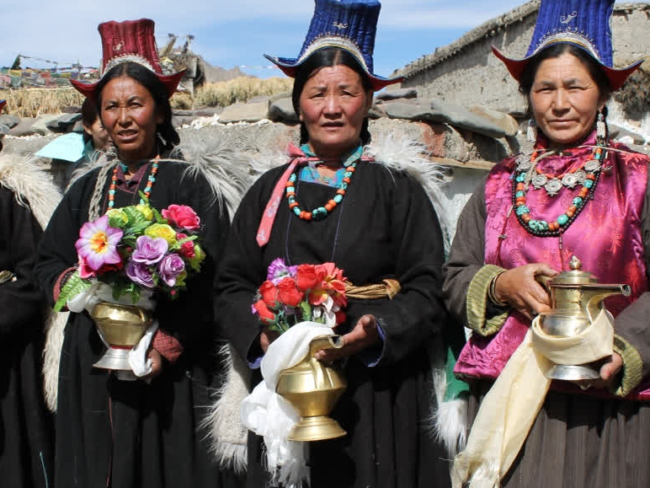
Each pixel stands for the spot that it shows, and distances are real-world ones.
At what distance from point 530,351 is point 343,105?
1.07m

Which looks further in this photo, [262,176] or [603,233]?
[262,176]

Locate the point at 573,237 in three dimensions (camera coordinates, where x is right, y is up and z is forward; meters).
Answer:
(0.76, 0.02, 2.43)

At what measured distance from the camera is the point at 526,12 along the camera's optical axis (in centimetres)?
1422

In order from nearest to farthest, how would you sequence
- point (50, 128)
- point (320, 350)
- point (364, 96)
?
point (320, 350) → point (364, 96) → point (50, 128)

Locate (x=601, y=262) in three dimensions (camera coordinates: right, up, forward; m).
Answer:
(0.83, -0.06, 2.40)

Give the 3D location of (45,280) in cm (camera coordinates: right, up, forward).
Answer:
(-116, -15, 309)

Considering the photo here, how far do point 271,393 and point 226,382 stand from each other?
18.8 inches

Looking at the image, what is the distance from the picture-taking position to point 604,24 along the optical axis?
2535 mm

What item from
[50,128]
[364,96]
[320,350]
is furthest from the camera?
[50,128]

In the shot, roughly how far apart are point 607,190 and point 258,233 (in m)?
1.16

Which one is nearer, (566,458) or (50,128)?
(566,458)

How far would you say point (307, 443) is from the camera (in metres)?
2.58

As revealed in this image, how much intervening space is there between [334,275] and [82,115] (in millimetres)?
3889

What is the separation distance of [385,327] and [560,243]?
60 cm

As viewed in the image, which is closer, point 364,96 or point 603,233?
point 603,233

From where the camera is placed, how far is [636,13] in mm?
14586

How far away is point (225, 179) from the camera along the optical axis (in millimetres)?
3202

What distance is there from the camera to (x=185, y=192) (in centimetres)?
314

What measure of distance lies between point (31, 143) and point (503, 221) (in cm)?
626

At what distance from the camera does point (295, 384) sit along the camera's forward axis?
235 cm

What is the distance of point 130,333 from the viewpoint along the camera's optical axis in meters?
2.72

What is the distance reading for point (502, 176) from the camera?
268 cm
